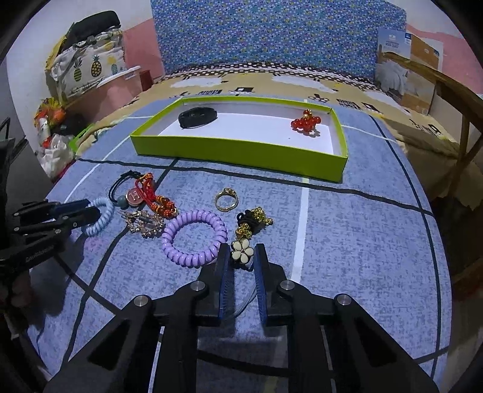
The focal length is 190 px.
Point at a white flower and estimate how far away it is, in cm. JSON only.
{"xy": [242, 251], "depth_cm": 12.6}
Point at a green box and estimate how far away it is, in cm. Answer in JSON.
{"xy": [238, 112], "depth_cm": 30.0}
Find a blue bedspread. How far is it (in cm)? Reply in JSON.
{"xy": [364, 238], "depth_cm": 13.2}
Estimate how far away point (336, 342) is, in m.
0.047
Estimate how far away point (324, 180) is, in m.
0.181
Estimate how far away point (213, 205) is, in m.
0.167
